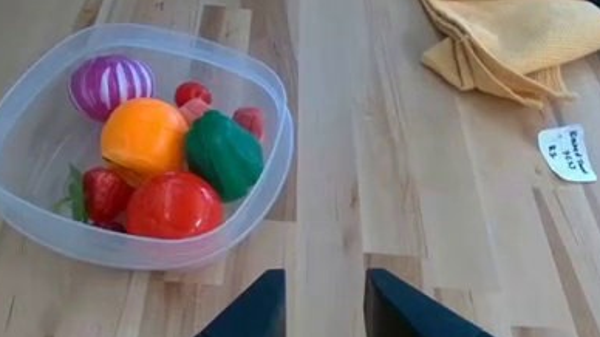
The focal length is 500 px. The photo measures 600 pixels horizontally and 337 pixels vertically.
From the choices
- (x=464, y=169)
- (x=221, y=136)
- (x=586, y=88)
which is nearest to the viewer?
(x=221, y=136)

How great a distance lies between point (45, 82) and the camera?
0.371 metres

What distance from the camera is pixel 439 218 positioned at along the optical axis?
35.1 cm

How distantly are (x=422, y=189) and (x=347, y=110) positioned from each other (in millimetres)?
89

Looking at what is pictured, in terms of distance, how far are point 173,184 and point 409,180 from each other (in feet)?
0.568

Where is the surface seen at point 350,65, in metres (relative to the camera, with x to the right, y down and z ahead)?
(0.043, -0.087, 0.441)

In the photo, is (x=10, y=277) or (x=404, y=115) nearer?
(x=10, y=277)

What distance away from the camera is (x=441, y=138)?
1.317 feet

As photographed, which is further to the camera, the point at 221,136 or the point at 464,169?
the point at 464,169

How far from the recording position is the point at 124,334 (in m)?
0.265

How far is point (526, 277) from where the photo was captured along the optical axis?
1.088ft

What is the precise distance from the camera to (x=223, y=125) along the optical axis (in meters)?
0.302

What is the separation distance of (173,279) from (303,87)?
0.195 metres

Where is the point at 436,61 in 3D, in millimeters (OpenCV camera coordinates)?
(119, -93, 451)

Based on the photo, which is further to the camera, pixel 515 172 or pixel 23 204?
pixel 515 172

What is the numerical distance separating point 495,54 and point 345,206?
0.677ft

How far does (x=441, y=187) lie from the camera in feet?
1.210

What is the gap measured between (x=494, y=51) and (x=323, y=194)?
0.216 m

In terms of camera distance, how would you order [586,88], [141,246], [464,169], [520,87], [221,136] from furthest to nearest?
[586,88]
[520,87]
[464,169]
[221,136]
[141,246]

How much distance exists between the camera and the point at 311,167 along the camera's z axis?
1.185 ft

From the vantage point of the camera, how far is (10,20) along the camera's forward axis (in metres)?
0.409

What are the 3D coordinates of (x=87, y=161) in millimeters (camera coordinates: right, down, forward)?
(-143, -5, 333)

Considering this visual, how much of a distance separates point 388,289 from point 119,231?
0.782 ft
